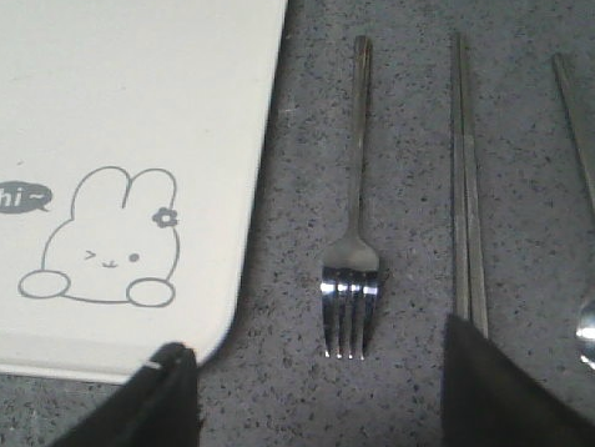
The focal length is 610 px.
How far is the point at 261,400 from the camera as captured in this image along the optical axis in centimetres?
24.6

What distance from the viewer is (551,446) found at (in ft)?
0.246

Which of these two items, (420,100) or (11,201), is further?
(420,100)

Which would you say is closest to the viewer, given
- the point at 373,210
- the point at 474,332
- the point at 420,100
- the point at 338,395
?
the point at 474,332

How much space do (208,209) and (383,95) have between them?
4.41 inches

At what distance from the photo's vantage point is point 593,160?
29.8 cm

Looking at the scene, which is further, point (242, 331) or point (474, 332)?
point (242, 331)

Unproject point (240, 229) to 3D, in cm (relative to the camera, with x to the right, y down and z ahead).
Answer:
(-2.6, 0.2, 27.5)

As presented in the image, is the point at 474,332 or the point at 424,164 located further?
the point at 424,164

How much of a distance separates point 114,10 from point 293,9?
103 mm

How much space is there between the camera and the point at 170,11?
35.6cm

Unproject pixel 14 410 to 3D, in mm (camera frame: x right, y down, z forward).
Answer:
(-111, 73, 247)

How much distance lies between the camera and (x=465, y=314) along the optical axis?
26.1 centimetres

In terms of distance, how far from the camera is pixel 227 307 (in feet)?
0.836

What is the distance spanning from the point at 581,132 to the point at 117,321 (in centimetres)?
23.9

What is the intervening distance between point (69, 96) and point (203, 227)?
0.110 m

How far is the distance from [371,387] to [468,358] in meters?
0.154

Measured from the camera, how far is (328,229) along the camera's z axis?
0.931ft

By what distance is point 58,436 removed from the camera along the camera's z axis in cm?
24.2

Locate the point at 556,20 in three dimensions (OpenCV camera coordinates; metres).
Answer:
(0.148, -0.116, 0.348)

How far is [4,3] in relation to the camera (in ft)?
1.185

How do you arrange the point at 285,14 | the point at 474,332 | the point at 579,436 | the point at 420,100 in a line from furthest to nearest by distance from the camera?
the point at 285,14
the point at 420,100
the point at 474,332
the point at 579,436

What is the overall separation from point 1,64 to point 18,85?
0.020 meters
